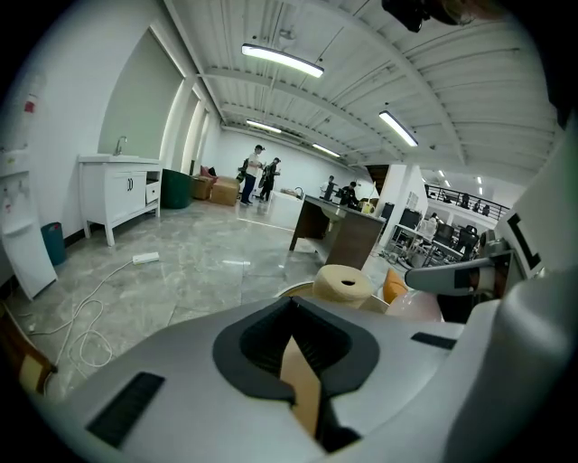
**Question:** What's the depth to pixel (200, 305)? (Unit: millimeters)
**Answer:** approx. 688 mm

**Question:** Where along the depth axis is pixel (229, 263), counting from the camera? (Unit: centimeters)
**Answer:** approx. 117.1 cm

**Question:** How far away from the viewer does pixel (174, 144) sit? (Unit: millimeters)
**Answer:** approx. 1978 mm

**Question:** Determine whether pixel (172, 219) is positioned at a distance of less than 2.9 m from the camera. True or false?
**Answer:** true

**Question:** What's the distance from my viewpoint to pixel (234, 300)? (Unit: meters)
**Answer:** approx. 0.814 m

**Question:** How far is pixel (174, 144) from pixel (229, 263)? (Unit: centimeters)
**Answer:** approx. 278.1 cm

